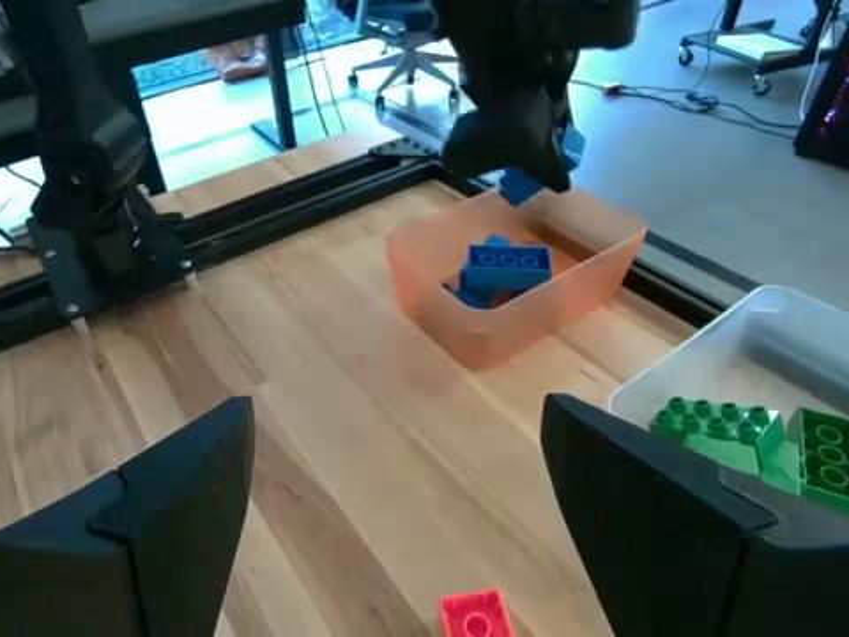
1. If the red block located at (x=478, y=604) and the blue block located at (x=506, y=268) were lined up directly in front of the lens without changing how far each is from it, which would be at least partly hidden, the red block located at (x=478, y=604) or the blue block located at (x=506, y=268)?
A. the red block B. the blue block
B.
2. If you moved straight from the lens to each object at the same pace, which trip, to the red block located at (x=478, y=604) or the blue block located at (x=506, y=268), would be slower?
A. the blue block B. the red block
A.
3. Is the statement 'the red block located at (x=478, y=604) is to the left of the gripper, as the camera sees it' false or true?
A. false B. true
A.
